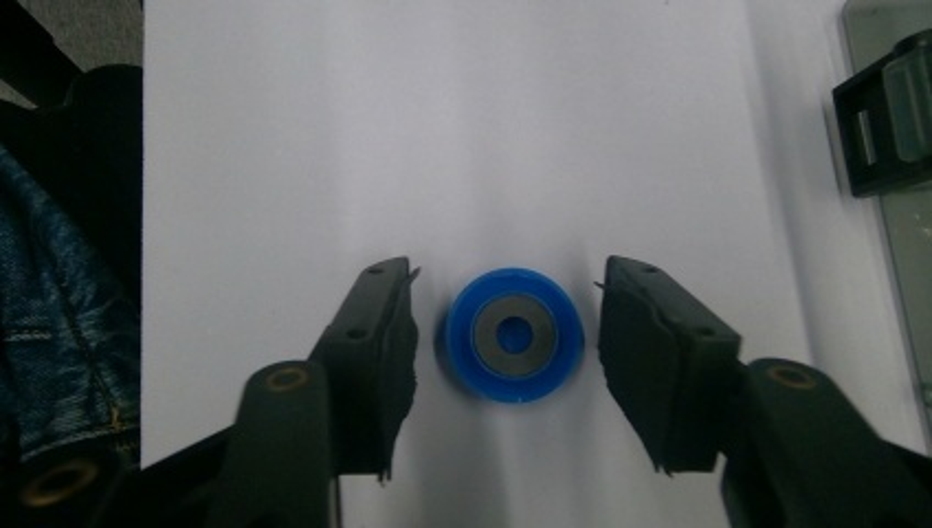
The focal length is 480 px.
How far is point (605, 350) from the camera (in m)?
0.105
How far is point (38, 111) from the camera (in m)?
0.248
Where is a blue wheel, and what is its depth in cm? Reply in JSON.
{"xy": [511, 335], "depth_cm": 10.5}
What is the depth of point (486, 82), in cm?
11.8
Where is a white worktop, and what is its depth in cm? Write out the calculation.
Location: (462, 133)
Opposite edges: (143, 264), (886, 264)
Apparent size = 886 - 143 = 743 px
Real size: about 17.7 cm
Distance from the camera = focal length * real size / apparent size = 480 * 17.7 / 743 = 11.4 cm
